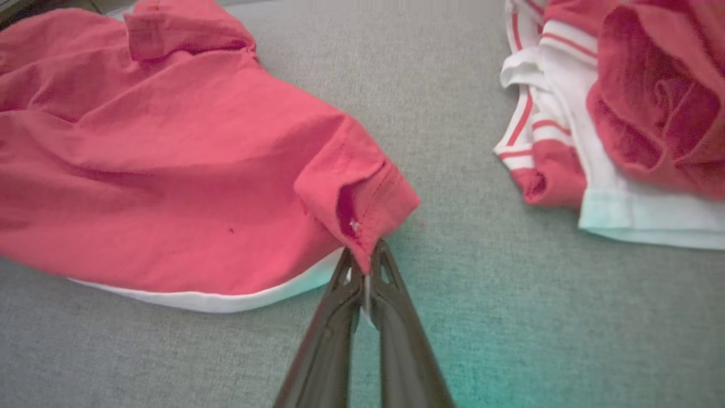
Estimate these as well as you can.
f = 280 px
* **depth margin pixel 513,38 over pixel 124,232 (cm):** 5.6
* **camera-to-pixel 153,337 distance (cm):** 12.7
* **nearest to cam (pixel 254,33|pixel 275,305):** pixel 275,305
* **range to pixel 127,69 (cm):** 18.5
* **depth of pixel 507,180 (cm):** 14.1
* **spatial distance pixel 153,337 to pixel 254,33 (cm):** 25.3
